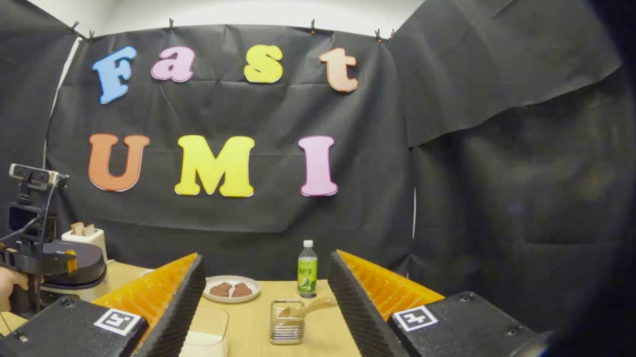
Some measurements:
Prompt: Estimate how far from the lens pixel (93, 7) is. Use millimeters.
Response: 899 millimeters.

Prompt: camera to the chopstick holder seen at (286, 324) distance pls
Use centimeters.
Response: 44.5 centimeters.

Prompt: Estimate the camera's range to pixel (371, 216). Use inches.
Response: 43.0 inches.

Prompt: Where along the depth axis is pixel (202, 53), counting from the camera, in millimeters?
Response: 1000 millimeters.

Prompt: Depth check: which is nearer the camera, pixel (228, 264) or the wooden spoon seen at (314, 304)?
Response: The wooden spoon seen at (314, 304).

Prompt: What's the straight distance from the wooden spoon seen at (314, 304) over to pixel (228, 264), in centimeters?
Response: 68.5 centimeters.

